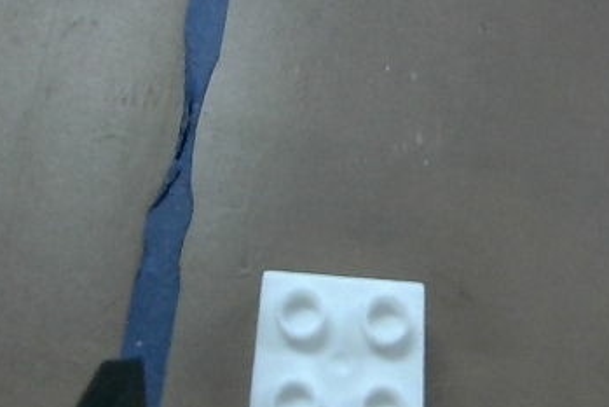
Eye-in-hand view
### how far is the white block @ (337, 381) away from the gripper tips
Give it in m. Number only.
0.015

